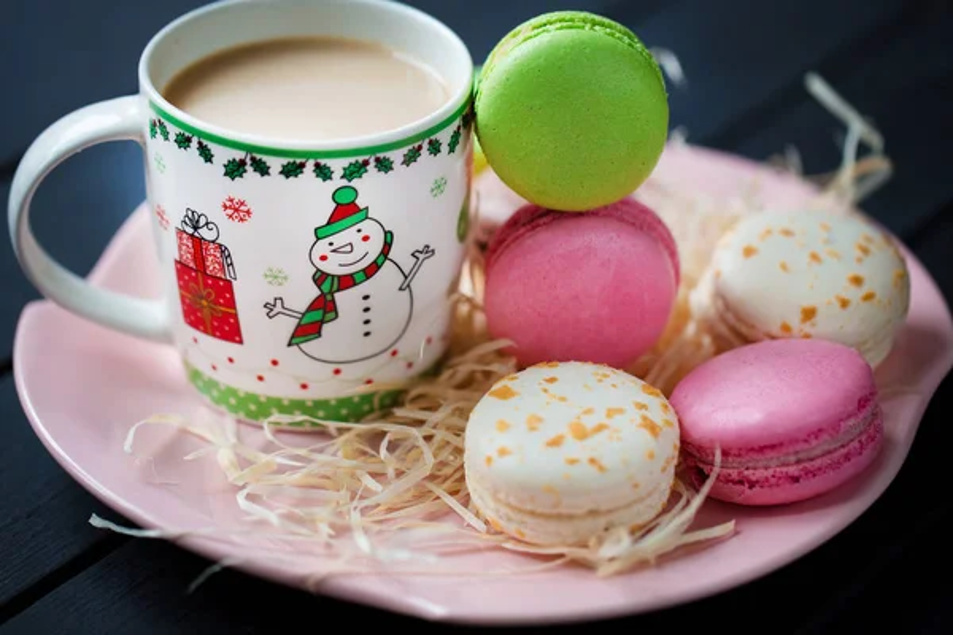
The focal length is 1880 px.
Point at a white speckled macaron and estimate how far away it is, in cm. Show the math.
Pixel: (571, 453)
Opposite edges: (466, 465), (677, 438)
Span in pixels = √((677 - 466)² + (465 - 438)²) = 213 px
True span ≈ 4.8 cm
Depth = focal length × true span / span in pixels = 1880 × 4.8 / 213 = 42.4 cm
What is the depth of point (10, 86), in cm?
59.5
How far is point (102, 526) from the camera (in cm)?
44.6
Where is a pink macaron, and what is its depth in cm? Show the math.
Pixel: (780, 419)
Opposite edges: (682, 432), (879, 408)
Span in pixels = √((879 - 682)² + (432 - 408)²) = 198 px
True span ≈ 4.7 cm
Depth = focal length × true span / span in pixels = 1880 × 4.7 / 198 = 44.6 cm
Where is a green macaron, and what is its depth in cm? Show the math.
Pixel: (572, 110)
Opposite edges: (542, 15), (601, 203)
Span in pixels = √((601 - 542)² + (203 - 15)²) = 197 px
True span ≈ 4.7 cm
Depth = focal length × true span / span in pixels = 1880 × 4.7 / 197 = 44.9 cm
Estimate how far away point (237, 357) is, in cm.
46.5
